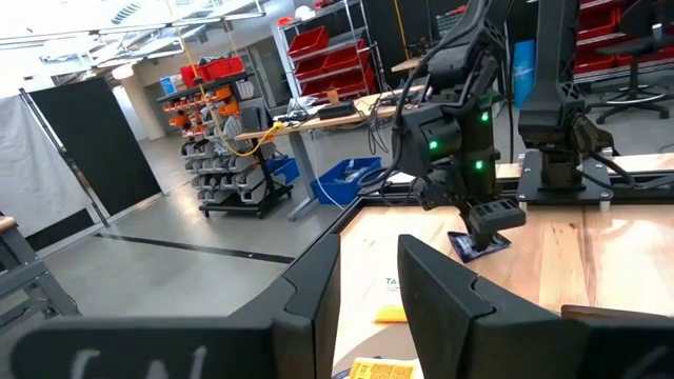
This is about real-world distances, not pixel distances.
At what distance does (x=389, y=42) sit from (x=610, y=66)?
2.39 m

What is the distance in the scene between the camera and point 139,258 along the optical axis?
3.03 metres

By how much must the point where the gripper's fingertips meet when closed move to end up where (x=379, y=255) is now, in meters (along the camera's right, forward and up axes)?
(0.055, 0.444, -0.083)

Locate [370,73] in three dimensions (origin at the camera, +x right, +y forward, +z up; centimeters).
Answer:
(41.3, 463.0, 162.4)

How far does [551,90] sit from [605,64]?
12.319 ft

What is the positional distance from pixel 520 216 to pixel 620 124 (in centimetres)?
318.2

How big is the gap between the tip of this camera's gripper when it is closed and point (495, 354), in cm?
6.0

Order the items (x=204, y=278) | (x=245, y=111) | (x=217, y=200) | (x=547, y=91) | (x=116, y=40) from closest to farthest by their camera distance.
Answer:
(x=547, y=91)
(x=204, y=278)
(x=245, y=111)
(x=217, y=200)
(x=116, y=40)

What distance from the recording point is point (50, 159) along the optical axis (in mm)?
3634

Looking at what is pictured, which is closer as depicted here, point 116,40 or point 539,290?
point 539,290

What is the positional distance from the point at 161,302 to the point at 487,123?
243.0 cm

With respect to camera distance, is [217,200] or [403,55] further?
[403,55]

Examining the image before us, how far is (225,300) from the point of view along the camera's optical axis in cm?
206.6

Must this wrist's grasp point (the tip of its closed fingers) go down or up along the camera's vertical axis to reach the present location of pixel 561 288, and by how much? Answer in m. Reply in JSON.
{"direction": "down", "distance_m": 0.092}

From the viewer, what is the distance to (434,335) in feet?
0.25

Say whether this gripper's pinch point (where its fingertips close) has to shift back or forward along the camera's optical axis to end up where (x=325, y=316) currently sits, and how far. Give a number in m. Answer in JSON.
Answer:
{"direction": "back", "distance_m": 0.038}

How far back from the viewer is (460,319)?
0.205ft

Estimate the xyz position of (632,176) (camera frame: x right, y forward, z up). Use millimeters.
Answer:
(448, 516, 25)

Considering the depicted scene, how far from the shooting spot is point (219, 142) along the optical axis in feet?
9.52

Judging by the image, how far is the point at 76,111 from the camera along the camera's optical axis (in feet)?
12.17

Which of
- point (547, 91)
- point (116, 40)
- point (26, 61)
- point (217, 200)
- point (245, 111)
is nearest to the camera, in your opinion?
point (547, 91)

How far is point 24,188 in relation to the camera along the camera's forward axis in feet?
11.52

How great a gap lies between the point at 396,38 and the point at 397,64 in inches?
12.47

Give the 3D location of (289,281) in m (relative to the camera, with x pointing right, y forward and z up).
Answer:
(-0.011, 0.073, -0.019)

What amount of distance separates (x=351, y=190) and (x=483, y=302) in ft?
8.72

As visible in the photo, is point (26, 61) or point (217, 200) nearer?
point (217, 200)

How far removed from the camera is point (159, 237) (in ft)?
11.13
